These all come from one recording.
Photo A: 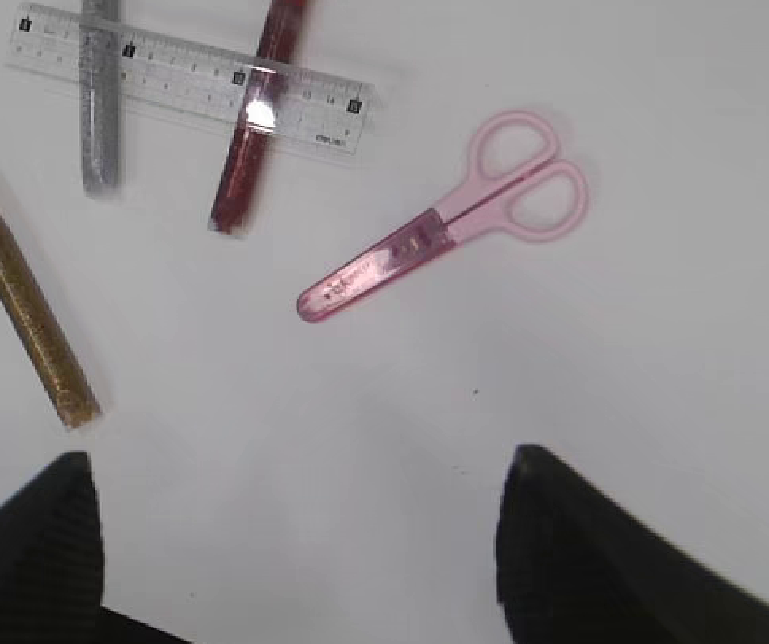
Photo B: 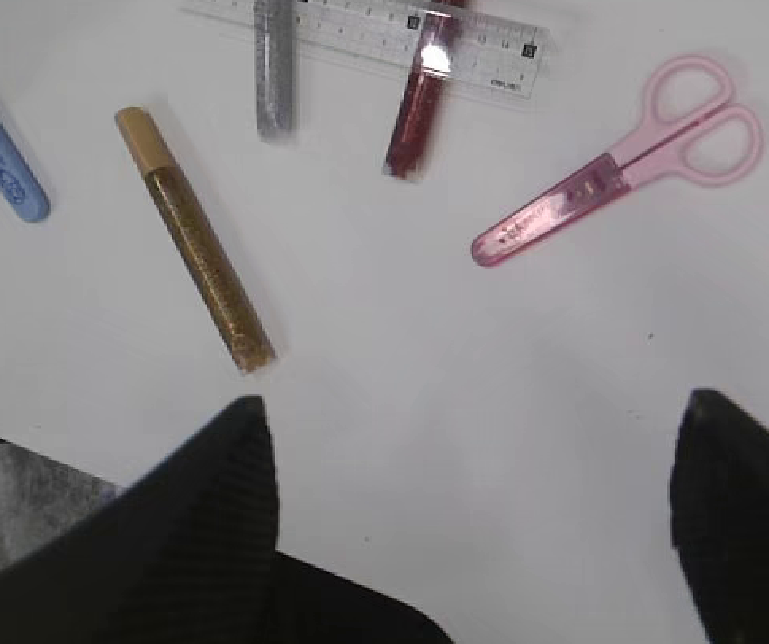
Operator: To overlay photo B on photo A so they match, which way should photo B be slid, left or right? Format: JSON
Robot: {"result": "left"}
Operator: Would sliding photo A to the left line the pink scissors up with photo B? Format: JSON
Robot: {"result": "no"}
